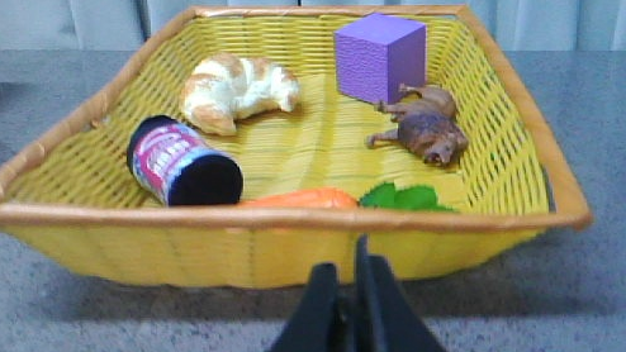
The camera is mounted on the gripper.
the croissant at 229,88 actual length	94 millimeters
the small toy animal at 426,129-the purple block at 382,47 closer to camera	the small toy animal
